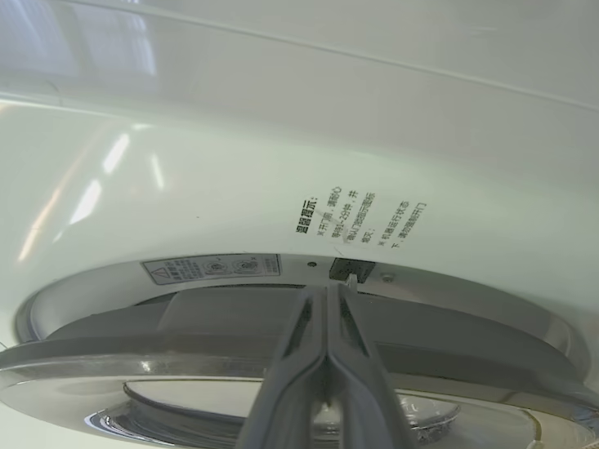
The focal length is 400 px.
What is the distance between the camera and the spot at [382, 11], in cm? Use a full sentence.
The camera is separated from the spot at [382, 11] by 16.4 cm.
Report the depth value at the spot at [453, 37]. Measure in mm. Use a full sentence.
Seen from the camera, the spot at [453, 37] lies at a depth of 162 mm.
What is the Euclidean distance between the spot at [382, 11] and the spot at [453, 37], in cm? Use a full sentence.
The distance separating the spot at [382, 11] and the spot at [453, 37] is roughly 3.1 cm.
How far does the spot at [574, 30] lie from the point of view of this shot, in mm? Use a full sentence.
From the lens, the spot at [574, 30] is about 179 mm away.
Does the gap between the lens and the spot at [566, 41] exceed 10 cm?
Yep.
